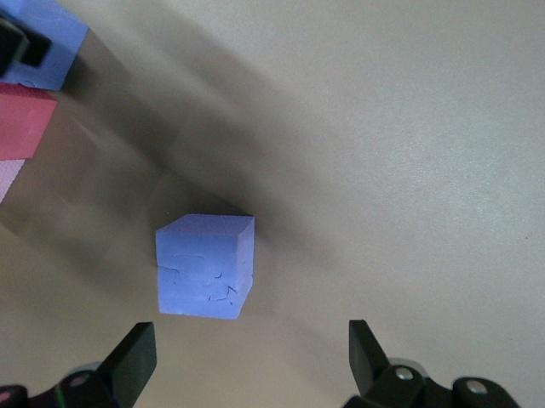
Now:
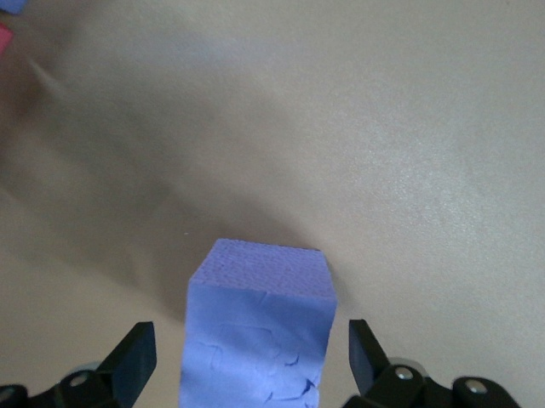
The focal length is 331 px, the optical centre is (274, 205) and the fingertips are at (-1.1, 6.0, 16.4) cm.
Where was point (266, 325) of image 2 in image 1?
[201, 254]
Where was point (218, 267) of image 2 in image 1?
[177, 225]
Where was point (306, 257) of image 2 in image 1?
[239, 219]
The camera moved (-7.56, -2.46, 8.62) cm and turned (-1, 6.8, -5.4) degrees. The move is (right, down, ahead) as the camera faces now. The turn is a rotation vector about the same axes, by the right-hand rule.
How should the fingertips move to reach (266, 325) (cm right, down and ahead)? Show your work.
Same point in image 1: (201, 254)
Lens distortion: small
With the camera's turn undone = (201, 254) rotated by (1, -6.8, 5.4) degrees = (155, 241)
Shift in x = 155 - 266 = -111 px
Pixels from centre = 155 - 274 = -119 px
Depth = (focal length * move right - pixels from centre * move ahead) / shift = (331 * (-7.56) - (-119) * 8.62) / (-111) = (-2502.36 - (-1025.78)) / (-111) = -1476.58 / (-111) = 13.3 cm
Right of the camera = (x - centre x) * depth / focal length = (266 - 274) * 13.3 / 331 = -0.3 cm
Down from the camera = (y - centre y) * depth / focal length = (325 - 205) * 13.3 / 331 = 4.8 cm
From the fingertips = (right, down, depth) - fingertips = (-0.3, 4.8, 13.3) - (-1.1, 6.0, 16.4) = (0.8, -1.2, -3.1) cm
Between the fingers? maybe
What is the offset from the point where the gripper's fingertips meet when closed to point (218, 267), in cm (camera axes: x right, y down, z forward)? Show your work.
Same point in image 1: (177, 225)
Lens distortion: small
With the camera's turn undone = (177, 225) rotated by (1, -6.8, 5.4) degrees = (131, 208)
Shift in x = 131 - 218 = -87 px
Pixels from centre = 131 - 274 = -143 px
Depth = (focal length * move right - pixels from centre * move ahead) / shift = (331 * (-7.56) - (-143) * 8.62) / (-87) = (-2502.36 - (-1232.66)) / (-87) = -1269.7 / (-87) = 14.6 cm
Right of the camera = (x - centre x) * depth / focal length = (218 - 274) * 14.6 / 331 = -2.5 cm
Down from the camera = (y - centre y) * depth / focal length = (267 - 205) * 14.6 / 331 = 2.7 cm
From the fingertips = (right, down, depth) - fingertips = (-2.5, 2.7, 14.6) - (-1.1, 6.0, 16.4) = (-1.4, -3.3, -1.8) cm
Between the fingers? no
